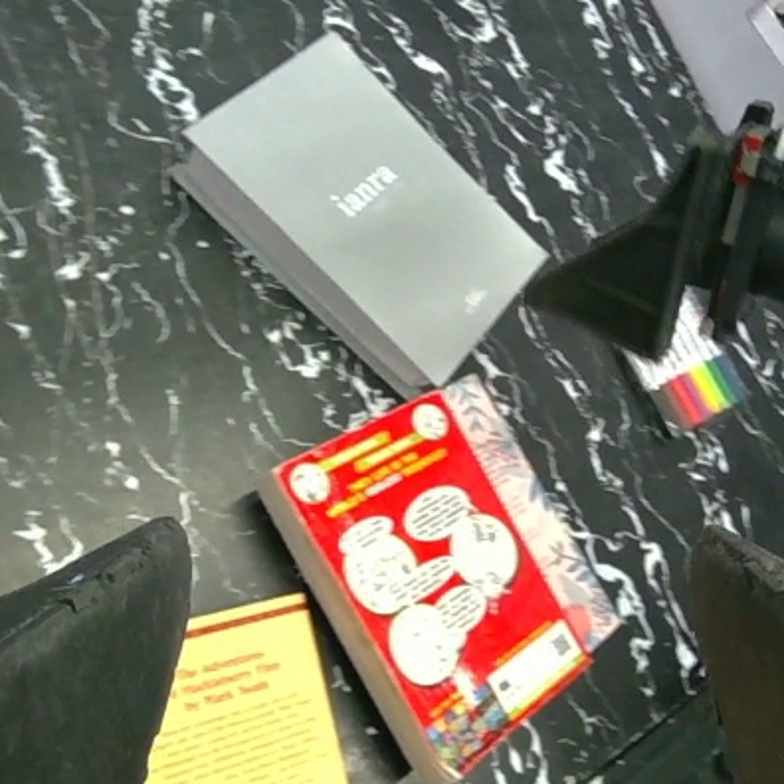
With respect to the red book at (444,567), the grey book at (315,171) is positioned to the left in the frame.
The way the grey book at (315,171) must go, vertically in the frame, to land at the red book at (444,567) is down.
